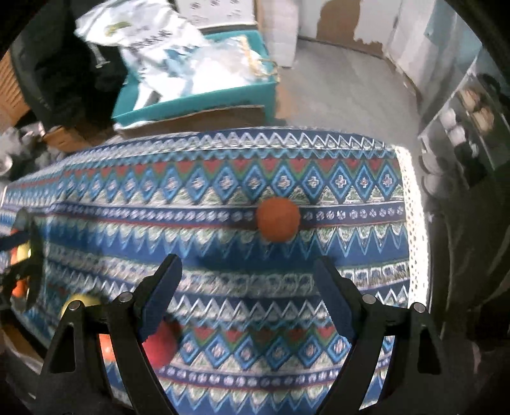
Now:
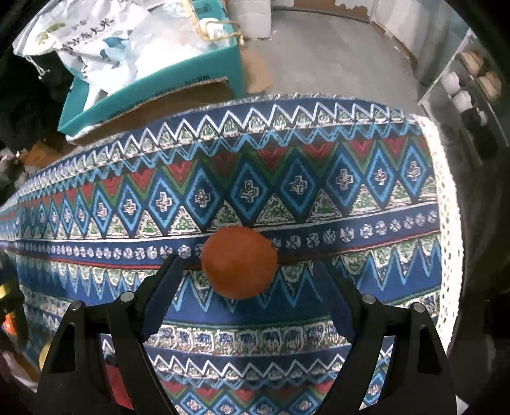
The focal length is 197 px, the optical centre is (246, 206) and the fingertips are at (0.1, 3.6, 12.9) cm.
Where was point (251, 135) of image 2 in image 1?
[287, 149]
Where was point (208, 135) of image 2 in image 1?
[261, 145]
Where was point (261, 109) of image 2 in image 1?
[295, 134]
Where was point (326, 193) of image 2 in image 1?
[329, 189]
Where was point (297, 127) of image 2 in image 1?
[315, 148]
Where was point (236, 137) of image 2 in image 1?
[279, 149]
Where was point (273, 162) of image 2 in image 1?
[299, 166]
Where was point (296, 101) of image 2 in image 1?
[316, 132]
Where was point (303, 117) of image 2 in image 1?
[319, 142]
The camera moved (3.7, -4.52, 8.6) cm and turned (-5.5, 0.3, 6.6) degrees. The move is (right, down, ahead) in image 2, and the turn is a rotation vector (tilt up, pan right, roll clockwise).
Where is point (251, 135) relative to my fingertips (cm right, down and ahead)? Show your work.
Match in image 1: (287, 149)
Lens distortion: too large to triangulate
Depth ≈ 14.2 cm
Right of the camera ≈ 0.3 cm
Down from the camera ≈ -5.3 cm
Offset = (right, down, depth) - fingertips = (0.3, -5.3, 14.2) - (0.1, 3.6, 12.9) = (0.2, -8.9, 1.3) cm
Is that point where the fingertips would close? no
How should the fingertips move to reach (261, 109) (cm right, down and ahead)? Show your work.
Match in image 1: (295, 134)
Lens distortion: too large to triangulate
Depth ≈ 14.0 cm
Right of the camera ≈ 1.2 cm
Down from the camera ≈ -7.5 cm
Offset = (right, down, depth) - fingertips = (1.2, -7.5, 14.0) - (0.1, 3.6, 12.9) = (1.1, -11.1, 1.1) cm
Is that point where the fingertips would close? no
